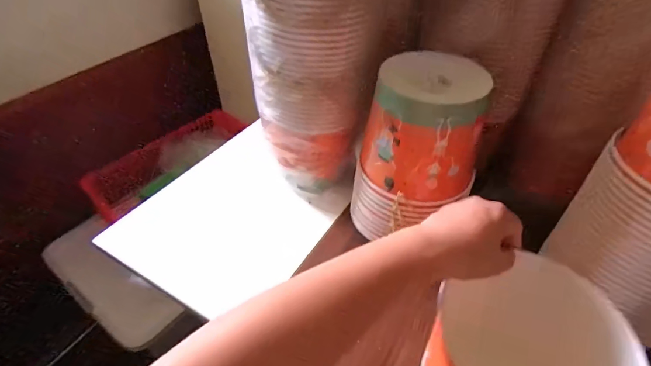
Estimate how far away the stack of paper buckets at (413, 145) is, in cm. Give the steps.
Edges: (416, 50), (378, 238)
Physical size ≈ 25.4 cm
Apparent size = √((416 − 378)² + (238 − 50)²) = 192 px
Focal length ≈ 360 px
Depth = focal length × physical size / apparent size = 360 × 25.4 / 192 = 47.6 cm
